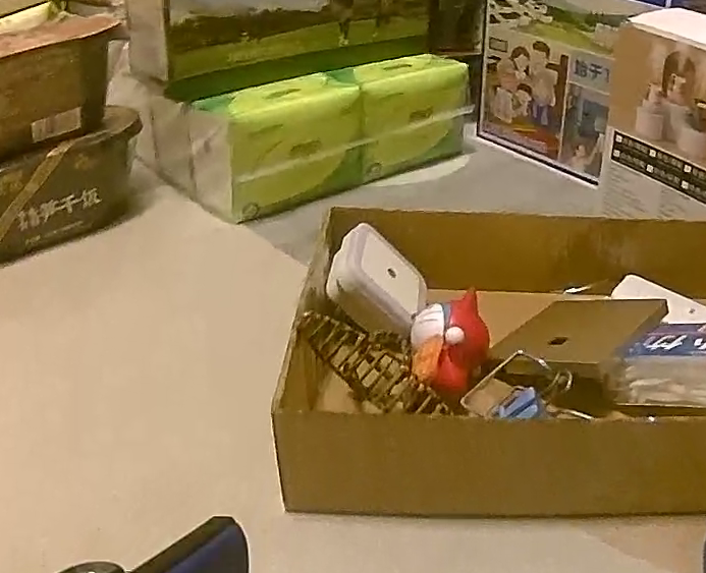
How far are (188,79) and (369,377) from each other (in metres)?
0.329

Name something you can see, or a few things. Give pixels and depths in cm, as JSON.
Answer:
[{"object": "box", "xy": [598, 455], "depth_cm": 31.8}]

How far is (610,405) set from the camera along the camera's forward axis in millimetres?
415

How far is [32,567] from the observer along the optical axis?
0.326 meters

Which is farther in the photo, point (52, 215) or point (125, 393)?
point (52, 215)

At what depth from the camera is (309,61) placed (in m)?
0.669

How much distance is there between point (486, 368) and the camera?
433 millimetres

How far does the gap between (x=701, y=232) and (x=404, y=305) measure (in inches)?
8.38

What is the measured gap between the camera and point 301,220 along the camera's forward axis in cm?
62.8

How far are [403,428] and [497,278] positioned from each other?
0.726ft

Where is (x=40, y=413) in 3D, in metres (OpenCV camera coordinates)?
(-0.189, 0.072, 0.423)

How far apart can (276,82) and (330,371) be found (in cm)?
31.5

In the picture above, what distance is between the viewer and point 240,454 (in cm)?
39.2

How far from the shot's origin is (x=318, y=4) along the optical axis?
647 mm

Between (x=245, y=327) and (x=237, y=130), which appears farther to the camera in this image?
(x=237, y=130)

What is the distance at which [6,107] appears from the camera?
0.540 meters

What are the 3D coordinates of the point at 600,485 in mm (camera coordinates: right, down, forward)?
(113, 92, 329)

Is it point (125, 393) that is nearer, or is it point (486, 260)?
point (125, 393)
